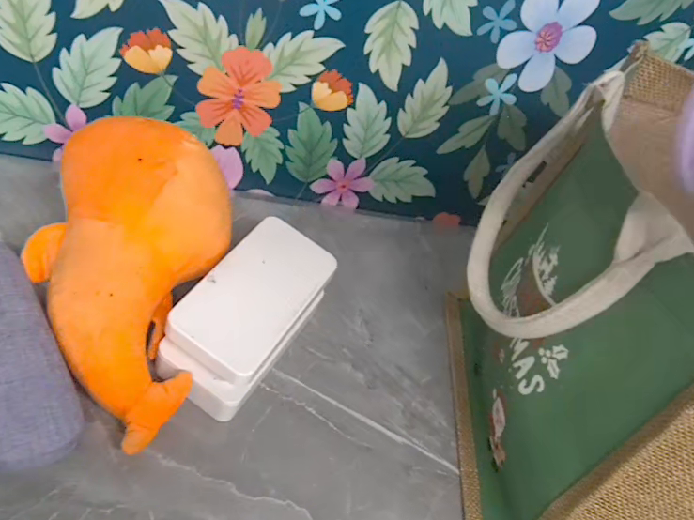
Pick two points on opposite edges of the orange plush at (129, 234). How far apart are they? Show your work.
True size ≈ 17.7 cm
Edge pixels: (87, 390), (160, 121)
Apparent size = √((160 − 87)² + (390 − 121)²) = 279 px
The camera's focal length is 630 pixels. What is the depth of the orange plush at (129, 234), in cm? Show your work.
Distance from the camera = focal length × true size ÷ apparent size = 630 × 17.7 ÷ 279 = 40.0 cm
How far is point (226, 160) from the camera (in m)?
0.566
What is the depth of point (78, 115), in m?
0.513
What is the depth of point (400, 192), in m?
0.621
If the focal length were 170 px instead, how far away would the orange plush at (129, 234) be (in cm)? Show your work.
Distance from the camera = focal length × true size ÷ apparent size = 170 × 17.7 ÷ 279 = 10.8 cm
